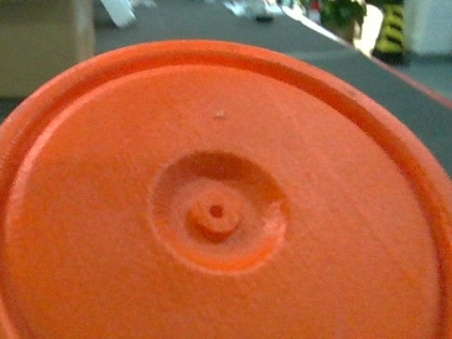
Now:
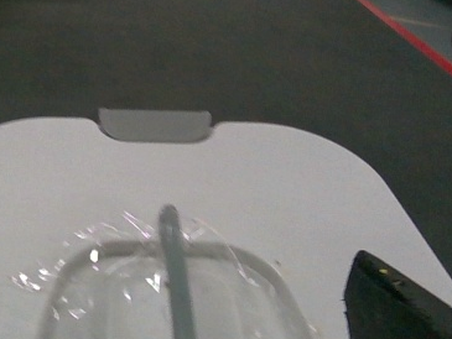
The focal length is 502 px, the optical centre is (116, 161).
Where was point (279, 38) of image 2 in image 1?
hidden
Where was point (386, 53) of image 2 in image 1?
[437, 124]
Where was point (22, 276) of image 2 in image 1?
hidden
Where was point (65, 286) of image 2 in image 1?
hidden
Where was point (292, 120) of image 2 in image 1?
hidden
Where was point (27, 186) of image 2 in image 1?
hidden
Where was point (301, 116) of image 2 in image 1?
hidden
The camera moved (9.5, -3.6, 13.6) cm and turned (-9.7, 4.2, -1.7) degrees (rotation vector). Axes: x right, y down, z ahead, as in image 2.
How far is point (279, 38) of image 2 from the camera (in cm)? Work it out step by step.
In image 1: hidden, so can't triangulate
Estimated depth ≈ 86.6 cm
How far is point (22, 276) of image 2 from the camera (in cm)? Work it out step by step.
In image 1: hidden, so can't triangulate
Estimated depth ≈ 19.6 cm
